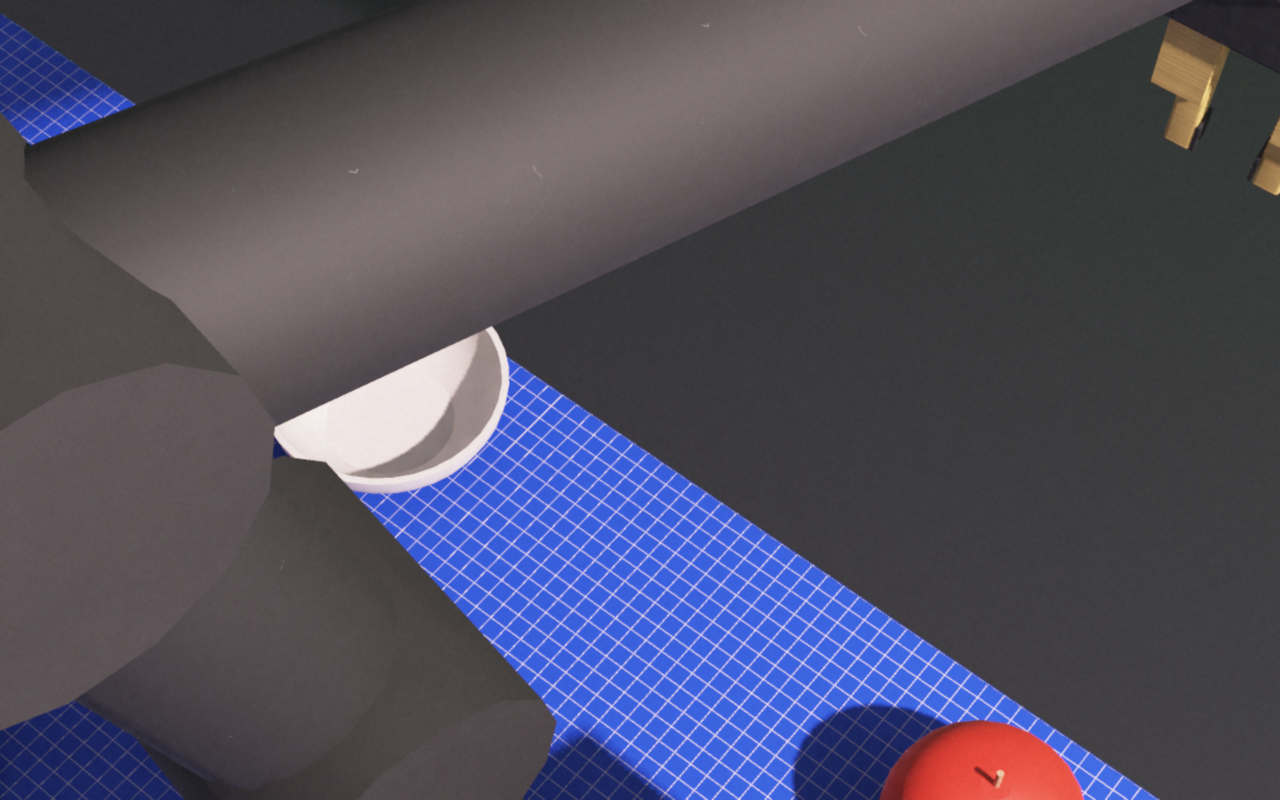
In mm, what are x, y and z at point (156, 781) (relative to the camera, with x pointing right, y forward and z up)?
(-194, 897, -153)

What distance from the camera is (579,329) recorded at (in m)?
1.786

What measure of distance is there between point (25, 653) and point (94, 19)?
157.9 cm

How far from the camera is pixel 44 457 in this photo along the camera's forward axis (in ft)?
1.429

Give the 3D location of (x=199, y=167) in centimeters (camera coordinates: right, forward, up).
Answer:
(-9.6, 48.4, 5.0)

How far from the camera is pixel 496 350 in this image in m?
0.977

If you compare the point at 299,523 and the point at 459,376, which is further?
the point at 459,376

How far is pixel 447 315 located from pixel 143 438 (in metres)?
0.089

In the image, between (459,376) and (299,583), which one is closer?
(299,583)

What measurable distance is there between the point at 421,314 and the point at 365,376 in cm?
2.1

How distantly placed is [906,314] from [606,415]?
26.2 centimetres

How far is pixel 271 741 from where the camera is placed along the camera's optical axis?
629 millimetres

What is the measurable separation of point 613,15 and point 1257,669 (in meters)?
1.221

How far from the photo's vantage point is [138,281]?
47.0 cm

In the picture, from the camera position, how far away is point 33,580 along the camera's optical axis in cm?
46.1

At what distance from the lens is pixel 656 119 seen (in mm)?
531

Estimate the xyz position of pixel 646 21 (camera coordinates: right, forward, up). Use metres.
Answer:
(0.002, 0.533, 0.090)

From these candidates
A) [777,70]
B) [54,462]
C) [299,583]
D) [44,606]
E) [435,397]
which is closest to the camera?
[54,462]

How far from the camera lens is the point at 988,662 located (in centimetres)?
162.4

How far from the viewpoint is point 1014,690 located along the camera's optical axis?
1612 mm

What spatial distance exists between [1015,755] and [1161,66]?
0.292m

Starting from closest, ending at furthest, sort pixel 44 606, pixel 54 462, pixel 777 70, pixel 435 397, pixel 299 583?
pixel 54 462 → pixel 44 606 → pixel 777 70 → pixel 299 583 → pixel 435 397
